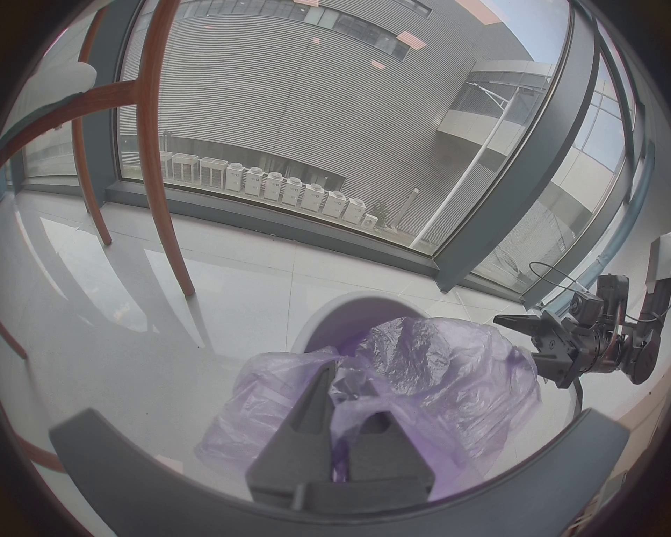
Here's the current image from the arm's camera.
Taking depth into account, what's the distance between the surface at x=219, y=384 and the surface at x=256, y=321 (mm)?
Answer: 151
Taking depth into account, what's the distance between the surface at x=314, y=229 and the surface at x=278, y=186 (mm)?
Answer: 186
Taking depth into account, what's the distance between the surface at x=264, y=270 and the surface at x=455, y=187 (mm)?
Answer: 715
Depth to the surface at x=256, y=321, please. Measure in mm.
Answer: 371
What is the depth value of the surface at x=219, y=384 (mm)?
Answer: 258
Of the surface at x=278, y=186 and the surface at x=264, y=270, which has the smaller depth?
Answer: surface at x=264, y=270
